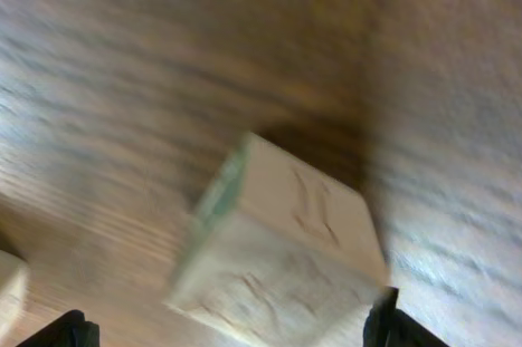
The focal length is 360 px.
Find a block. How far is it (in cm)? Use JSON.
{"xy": [283, 269], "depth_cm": 6.4}
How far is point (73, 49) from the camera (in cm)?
7.8
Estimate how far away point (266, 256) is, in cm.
6.3
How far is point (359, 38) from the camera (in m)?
0.068
